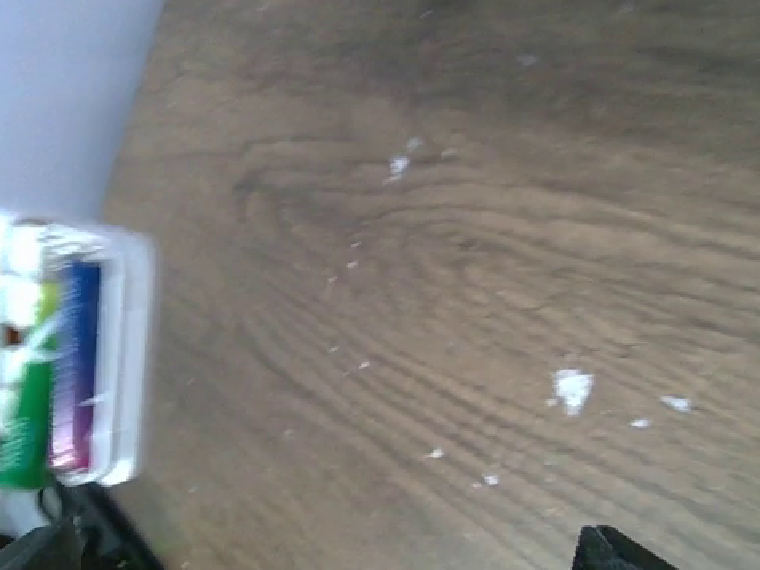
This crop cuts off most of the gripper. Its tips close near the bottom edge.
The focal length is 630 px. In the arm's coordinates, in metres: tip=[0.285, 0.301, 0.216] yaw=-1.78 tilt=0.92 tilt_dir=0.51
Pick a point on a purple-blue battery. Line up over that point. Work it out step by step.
Purple-blue battery: pixel (79, 277)
Spot straight below the gripper: (686, 508)
Offset right in the picture ~ -0.046 m
Offset up in the picture ~ 0.049 m
Picture right, in the arm's axes = (cos(yaw), sin(yaw)) = (cos(-1.78), sin(-1.78)) = (-0.208, -0.978)
Picture up, in the arm's axes = (-sin(yaw), cos(yaw)) = (0.978, -0.208)
Move = offset right * picture right + offset up * picture up = -0.046 * (-0.208, -0.978) + 0.049 * (0.978, -0.208) = (0.057, 0.035) m
Goal = tip + move = (0.285, 0.301) + (0.057, 0.035) = (0.342, 0.336) m
Distance to move = sqrt(0.057**2 + 0.035**2) = 0.067 m
Lined up before the move (within 0.02 m)? 0.067 >= 0.02, so no
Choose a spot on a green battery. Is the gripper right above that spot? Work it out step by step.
Green battery: pixel (21, 459)
Spot straight below the gripper: (686, 508)
Offset right in the picture ~ -0.068 m
Offset up in the picture ~ 0.016 m
Picture right, in the arm's axes = (cos(yaw), sin(yaw)) = (cos(-1.78), sin(-1.78)) = (-0.208, -0.978)
Picture up, in the arm's axes = (-sin(yaw), cos(yaw)) = (0.978, -0.208)
Move = offset right * picture right + offset up * picture up = -0.068 * (-0.208, -0.978) + 0.016 * (0.978, -0.208) = (0.030, 0.063) m
Goal = tip + move = (0.285, 0.301) + (0.030, 0.063) = (0.315, 0.364) m
Distance to move = sqrt(0.030**2 + 0.063**2) = 0.070 m
Lined up (within 0.02 m)? 0.070 >= 0.02, so no
